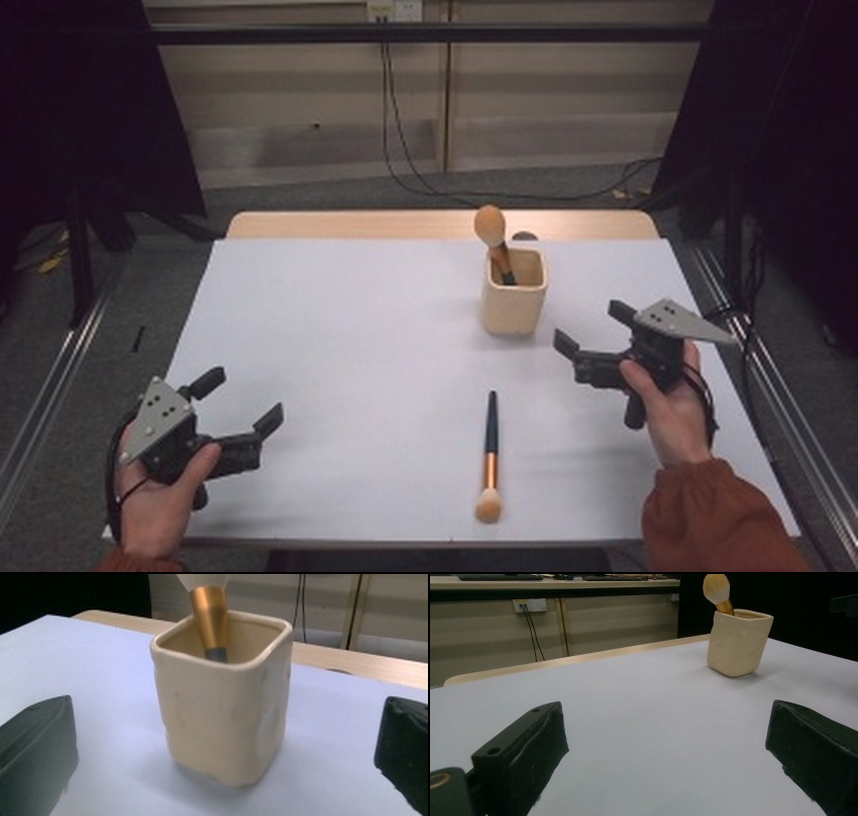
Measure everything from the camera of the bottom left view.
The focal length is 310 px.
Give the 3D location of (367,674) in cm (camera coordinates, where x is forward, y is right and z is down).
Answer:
(39.8, 19.1, -2.6)

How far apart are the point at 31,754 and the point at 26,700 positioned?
1.128 feet

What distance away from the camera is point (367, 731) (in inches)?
11.24

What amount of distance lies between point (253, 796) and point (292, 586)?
1347 mm

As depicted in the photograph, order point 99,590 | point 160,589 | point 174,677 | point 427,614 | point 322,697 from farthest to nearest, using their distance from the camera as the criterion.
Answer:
point 160,589
point 99,590
point 427,614
point 322,697
point 174,677

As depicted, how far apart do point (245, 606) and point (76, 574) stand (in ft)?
2.688

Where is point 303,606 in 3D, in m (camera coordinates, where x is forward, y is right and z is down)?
(1.446, 0.407, -0.407)

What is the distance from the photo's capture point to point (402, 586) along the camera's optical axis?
1.244 meters

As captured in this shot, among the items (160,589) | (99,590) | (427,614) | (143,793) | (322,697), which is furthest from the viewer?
(160,589)

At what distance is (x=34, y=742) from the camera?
6.7 centimetres

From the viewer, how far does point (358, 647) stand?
146.3 cm

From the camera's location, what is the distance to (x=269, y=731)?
0.747 feet

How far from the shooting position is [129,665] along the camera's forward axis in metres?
0.413

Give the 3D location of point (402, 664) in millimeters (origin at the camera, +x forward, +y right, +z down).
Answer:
(414, 242, -40)

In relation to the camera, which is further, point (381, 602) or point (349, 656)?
point (381, 602)

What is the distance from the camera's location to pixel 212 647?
0.756ft

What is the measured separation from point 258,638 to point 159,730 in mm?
131

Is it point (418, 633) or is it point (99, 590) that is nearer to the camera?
point (418, 633)

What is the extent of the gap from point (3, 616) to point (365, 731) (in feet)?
4.467

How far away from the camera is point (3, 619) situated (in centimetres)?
118.3

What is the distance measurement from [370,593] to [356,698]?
1.178m

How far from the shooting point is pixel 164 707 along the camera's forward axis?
0.733 ft

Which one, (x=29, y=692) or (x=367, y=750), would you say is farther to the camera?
(x=29, y=692)
